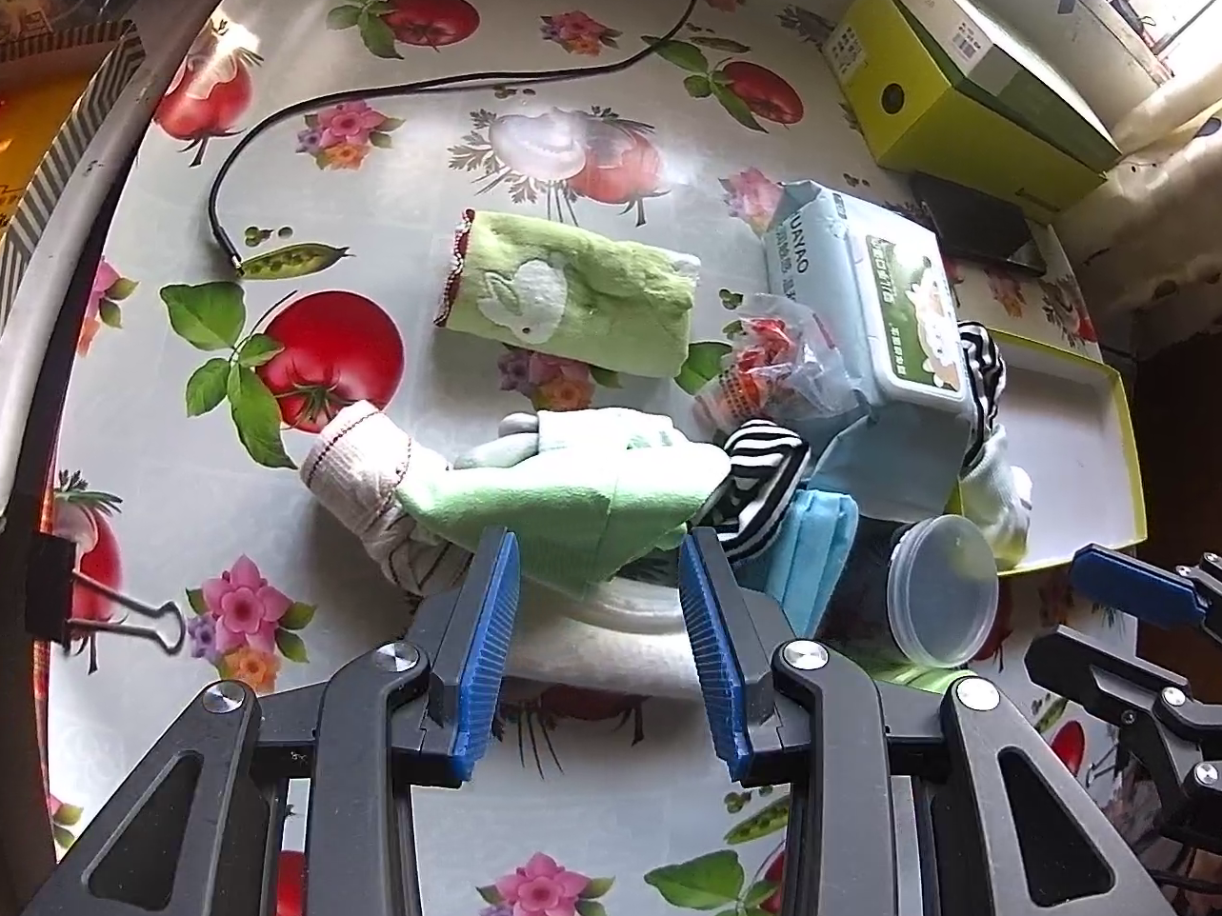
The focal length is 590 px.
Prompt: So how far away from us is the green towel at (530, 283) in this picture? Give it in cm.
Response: The estimated depth of the green towel at (530, 283) from the camera is 24.1 cm.

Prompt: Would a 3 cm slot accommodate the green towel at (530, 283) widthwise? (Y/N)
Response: N

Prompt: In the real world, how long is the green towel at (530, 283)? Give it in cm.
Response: End to end, the green towel at (530, 283) spans about 10.4 cm.

